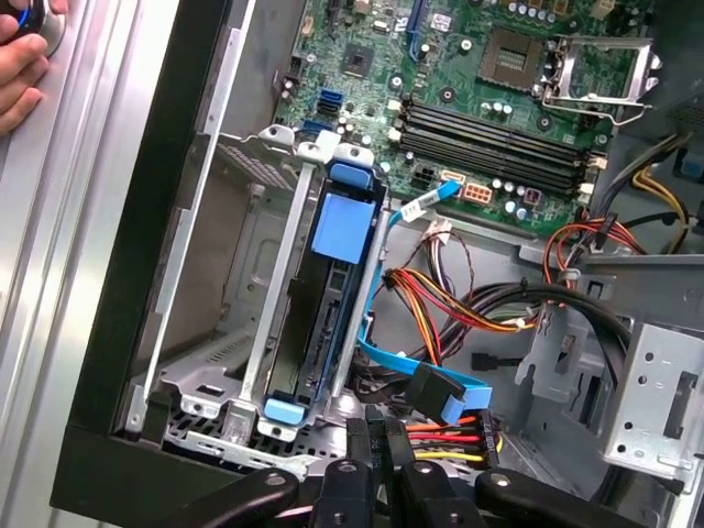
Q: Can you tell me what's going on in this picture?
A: A black gripper is poised over an open desktop computer case with a green circuit board, bundled cables and a drive bay with blue plastic parts, while a hand rests at the upper left.
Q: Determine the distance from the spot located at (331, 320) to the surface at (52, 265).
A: 28.3 cm
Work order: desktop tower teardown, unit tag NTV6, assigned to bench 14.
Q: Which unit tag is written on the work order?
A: The unit tag on the work order is NTV6.
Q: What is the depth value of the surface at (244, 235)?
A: 34.5 cm
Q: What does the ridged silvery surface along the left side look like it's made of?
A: Metal, probably aluminum
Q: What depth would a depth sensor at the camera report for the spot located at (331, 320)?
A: 19.5 cm
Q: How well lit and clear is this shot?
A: Well lit, slightly soft
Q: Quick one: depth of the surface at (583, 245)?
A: 31.2 cm
